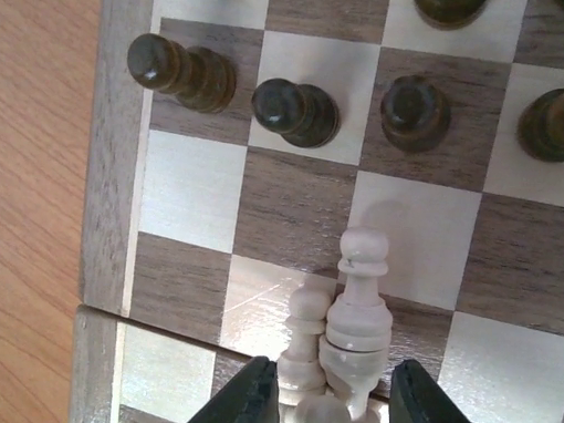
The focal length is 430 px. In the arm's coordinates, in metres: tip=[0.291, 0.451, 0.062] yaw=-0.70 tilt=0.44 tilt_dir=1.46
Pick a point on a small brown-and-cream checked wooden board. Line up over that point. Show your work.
Small brown-and-cream checked wooden board: pixel (533, 288)
Going straight down, the gripper lands at: (345, 365)
Gap right in the image ≈ 0.042 m
Gap up in the image ≈ 0.017 m
Image right, in the arm's axes = (cos(yaw), sin(yaw)) = (cos(-0.70), sin(-0.70)) = (0.765, -0.644)
Image up, in the arm's axes = (-sin(yaw), cos(yaw)) = (0.644, 0.765)
Move = gap right * image right + gap up * image up = 0.042 * (0.765, -0.644) + 0.017 * (0.644, 0.765) = (0.043, -0.014) m
Target = tip + move = (0.291, 0.451) + (0.043, -0.014) = (0.334, 0.437) m
Distance to move = sqrt(0.043^2 + (-0.014)^2) = 0.045 m
Lined up before moving (within 0.02 m)? 0.045 >= 0.02, so no
